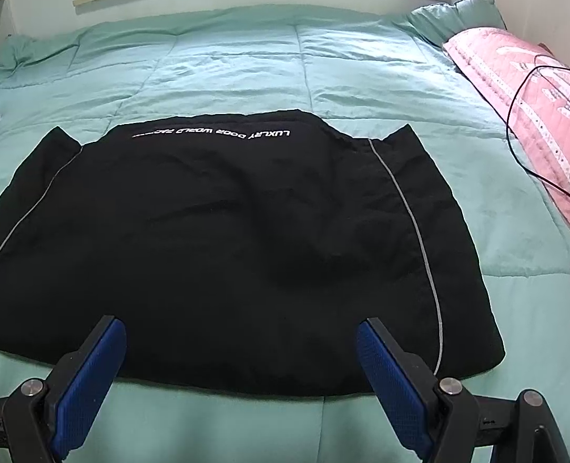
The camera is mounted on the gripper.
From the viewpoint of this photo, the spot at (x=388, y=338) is 4.0 inches away.
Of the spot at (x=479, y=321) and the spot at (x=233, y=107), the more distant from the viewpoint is the spot at (x=233, y=107).
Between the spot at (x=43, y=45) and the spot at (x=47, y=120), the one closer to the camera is the spot at (x=47, y=120).
